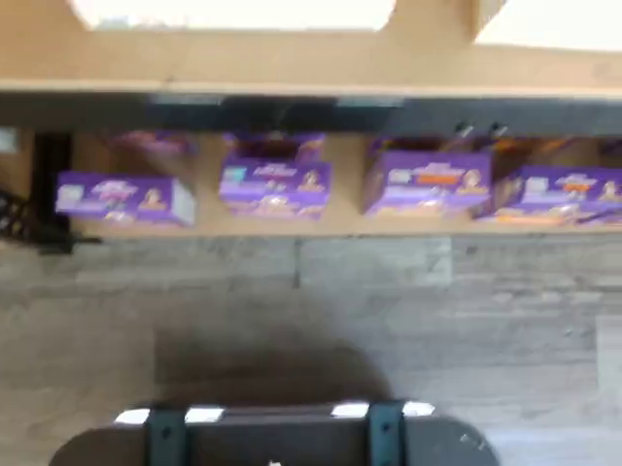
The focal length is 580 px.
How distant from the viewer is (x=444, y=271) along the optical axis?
1048 mm

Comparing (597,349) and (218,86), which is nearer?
(218,86)

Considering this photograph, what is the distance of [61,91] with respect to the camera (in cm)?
29.4

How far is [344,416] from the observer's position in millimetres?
682

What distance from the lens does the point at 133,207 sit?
0.74 meters

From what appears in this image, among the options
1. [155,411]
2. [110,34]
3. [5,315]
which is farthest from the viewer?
[5,315]

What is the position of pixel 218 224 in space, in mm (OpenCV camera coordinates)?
(-166, -31, 960)

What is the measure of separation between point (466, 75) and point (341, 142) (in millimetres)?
694

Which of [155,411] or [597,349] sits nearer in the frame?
[155,411]

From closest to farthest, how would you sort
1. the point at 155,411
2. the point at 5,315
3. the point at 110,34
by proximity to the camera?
1. the point at 110,34
2. the point at 155,411
3. the point at 5,315

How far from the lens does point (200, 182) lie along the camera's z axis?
96.1 centimetres

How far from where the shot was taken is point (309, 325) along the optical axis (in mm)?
1027

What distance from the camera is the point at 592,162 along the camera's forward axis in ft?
3.21

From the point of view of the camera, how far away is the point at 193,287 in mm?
1022

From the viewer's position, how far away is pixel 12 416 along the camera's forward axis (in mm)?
988

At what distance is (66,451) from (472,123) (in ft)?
1.86

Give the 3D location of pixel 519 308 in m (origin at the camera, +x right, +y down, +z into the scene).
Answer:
(0.357, 0.115, 1.050)

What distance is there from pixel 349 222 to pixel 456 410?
14.98 inches

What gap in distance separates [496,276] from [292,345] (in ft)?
1.26

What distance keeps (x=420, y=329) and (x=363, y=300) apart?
0.11 metres

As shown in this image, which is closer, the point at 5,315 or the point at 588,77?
the point at 588,77

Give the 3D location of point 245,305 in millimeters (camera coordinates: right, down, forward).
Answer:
(-129, 108, 1024)

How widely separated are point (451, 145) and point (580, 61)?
1.978 feet
